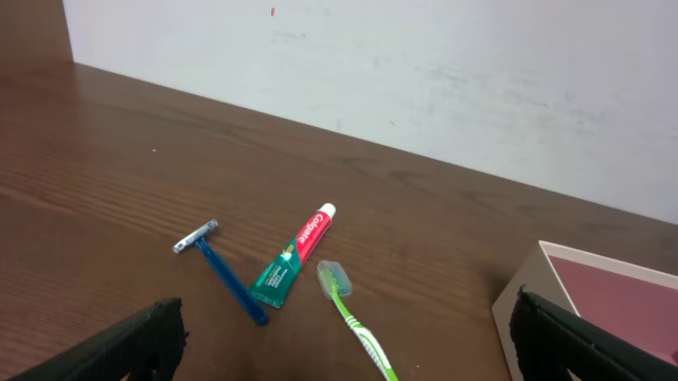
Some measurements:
Is the gap between the fingertips and the green toothbrush smaller than 17 inches? Write 1 for yes and 0 for no.
1
How far off are the gripper fingertips from the blue razor?
10.4 inches
remaining fingertip advance to the toothpaste tube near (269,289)?
6.1 inches
Would you say the toothpaste tube is left or right of the gripper?
left
